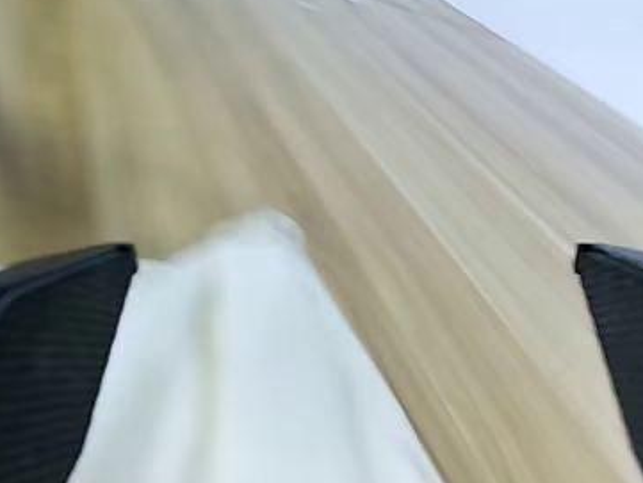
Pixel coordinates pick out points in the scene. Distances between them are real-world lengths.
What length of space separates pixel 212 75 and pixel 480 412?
0.318 meters

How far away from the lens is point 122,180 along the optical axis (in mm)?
288

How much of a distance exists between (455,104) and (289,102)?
0.213m

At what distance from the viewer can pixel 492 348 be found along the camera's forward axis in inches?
11.42

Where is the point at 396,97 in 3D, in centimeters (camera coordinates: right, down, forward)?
(7.4, -14.4, 53.3)

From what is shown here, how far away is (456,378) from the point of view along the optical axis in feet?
0.861

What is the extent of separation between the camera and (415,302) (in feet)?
0.978

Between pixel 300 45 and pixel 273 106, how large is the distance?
0.168m

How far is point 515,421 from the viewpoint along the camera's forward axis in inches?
10.02

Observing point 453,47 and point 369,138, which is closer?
point 369,138

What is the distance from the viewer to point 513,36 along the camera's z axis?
0.811 metres

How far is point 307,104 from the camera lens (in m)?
0.449

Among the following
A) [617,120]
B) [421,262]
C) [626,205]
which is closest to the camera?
[421,262]

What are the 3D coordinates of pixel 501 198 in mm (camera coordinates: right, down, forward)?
(142, -34, 432)

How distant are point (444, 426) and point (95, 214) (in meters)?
0.188

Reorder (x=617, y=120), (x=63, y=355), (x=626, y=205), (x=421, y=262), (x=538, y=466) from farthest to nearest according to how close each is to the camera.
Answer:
1. (x=617, y=120)
2. (x=626, y=205)
3. (x=421, y=262)
4. (x=538, y=466)
5. (x=63, y=355)

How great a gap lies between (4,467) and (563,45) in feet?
2.756

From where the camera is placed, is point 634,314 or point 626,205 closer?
point 634,314

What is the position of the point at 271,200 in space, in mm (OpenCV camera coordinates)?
(-30, -25, 323)

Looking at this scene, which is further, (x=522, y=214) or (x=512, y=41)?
(x=512, y=41)

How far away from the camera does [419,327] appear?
11.12 inches

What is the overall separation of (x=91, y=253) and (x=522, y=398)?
9.34 inches

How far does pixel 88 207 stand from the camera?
262 millimetres
